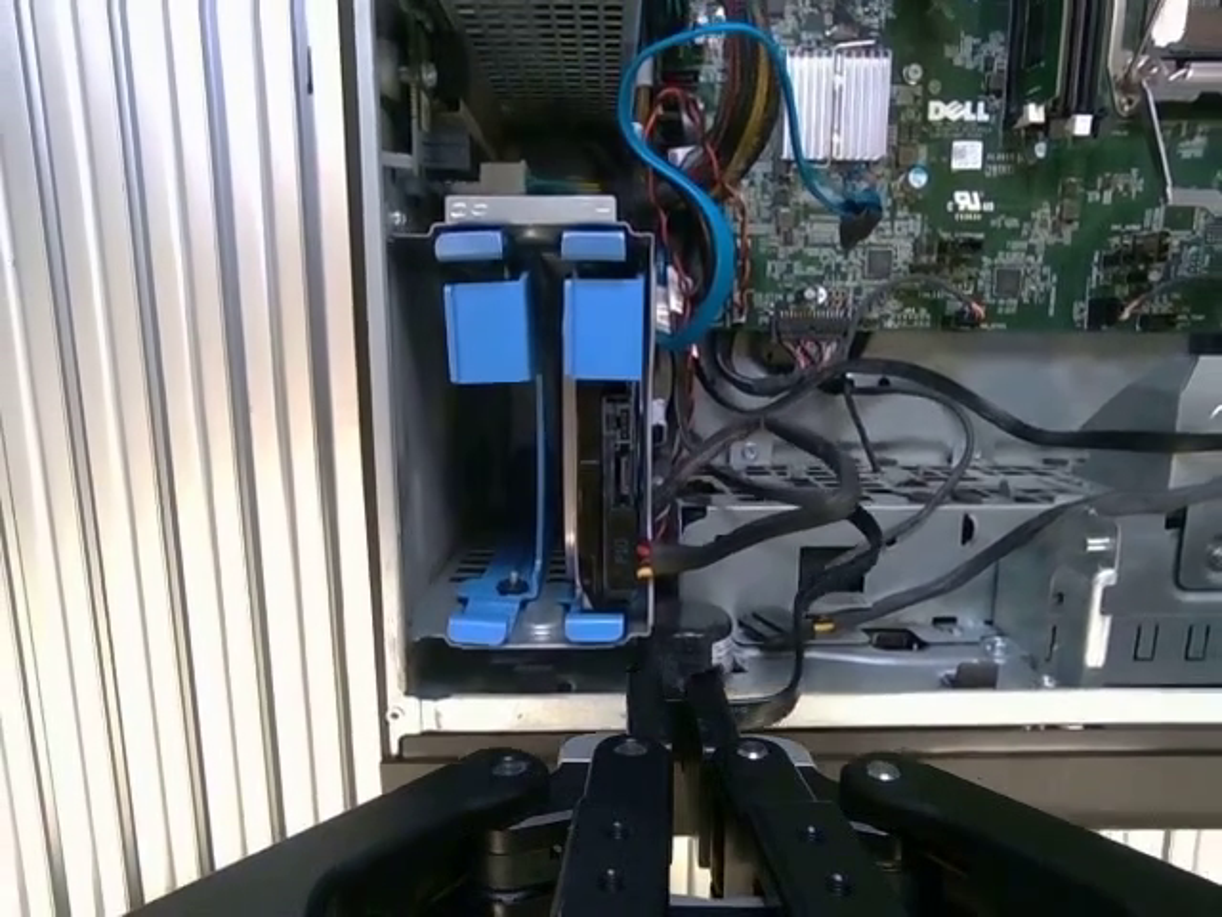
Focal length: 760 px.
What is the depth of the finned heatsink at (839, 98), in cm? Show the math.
Physical size ≈ 4.7 cm
Edges: (839, 44), (839, 161)
Size in the image = 161 − 44 = 117 px
Distance from the camera = focal length × physical size ÷ size in the image = 760 × 4.7 ÷ 117 = 30.5 cm
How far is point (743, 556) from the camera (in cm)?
27.1
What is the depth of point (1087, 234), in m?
0.335
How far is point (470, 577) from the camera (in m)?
0.255
